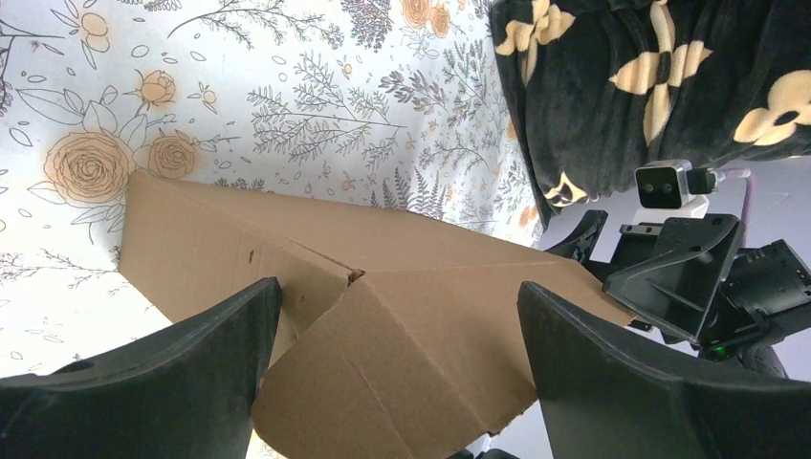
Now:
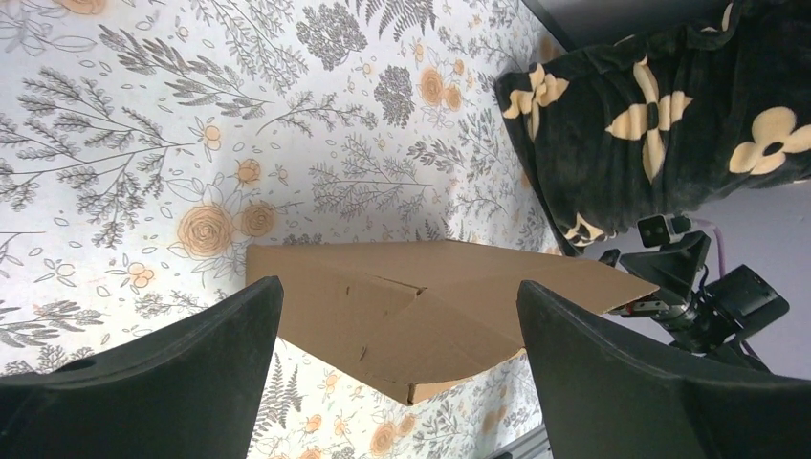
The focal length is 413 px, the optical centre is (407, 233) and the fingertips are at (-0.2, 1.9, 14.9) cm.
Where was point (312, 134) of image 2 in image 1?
[252, 45]
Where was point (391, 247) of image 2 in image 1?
[332, 206]
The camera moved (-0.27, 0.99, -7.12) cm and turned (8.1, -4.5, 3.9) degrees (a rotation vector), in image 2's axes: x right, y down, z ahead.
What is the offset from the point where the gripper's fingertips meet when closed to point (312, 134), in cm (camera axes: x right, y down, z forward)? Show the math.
Same point in image 1: (252, 45)
Lens distortion: small
Without the rotation = (252, 45) rotated by (-8.1, 4.5, -3.9) degrees = (285, 124)
Parallax in x = 285 - 312 = -27 px
Pixels from centre = 285 - 407 = -122 px
Depth = (focal length × move right - pixels from centre × move ahead) / parallax = (413 × (-0.27) - (-122) × (-7.12)) / (-27) = (-111.51 - 868.64) / (-27) = -980.15 / (-27) = 36.3 cm
Right of the camera = (x - centre x) × depth / focal length = (312 - 407) × 36.3 / 413 = -8.3 cm
Down from the camera = (y - centre y) × depth / focal length = (134 - 233) × 36.3 / 413 = -8.7 cm
From the fingertips = (right, down, depth) - fingertips = (-8.3, -8.7, 36.3) - (-0.2, 1.9, 14.9) = (-8.1, -10.6, 21.4) cm
Between the fingers? no
